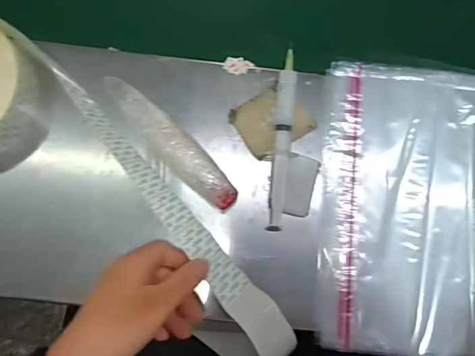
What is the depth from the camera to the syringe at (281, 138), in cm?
38.5
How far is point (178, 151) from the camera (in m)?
0.37
